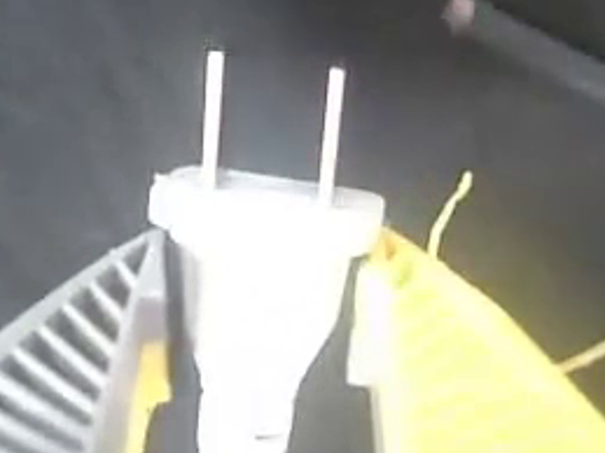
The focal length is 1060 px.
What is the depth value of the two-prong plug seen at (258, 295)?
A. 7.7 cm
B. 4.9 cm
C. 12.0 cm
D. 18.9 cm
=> C
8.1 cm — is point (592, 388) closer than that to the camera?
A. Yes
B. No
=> B
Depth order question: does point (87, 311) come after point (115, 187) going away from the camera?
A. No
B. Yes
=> A
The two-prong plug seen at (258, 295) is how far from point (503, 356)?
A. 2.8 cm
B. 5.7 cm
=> A
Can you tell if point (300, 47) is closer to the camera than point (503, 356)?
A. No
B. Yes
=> A
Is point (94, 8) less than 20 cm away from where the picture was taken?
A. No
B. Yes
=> B
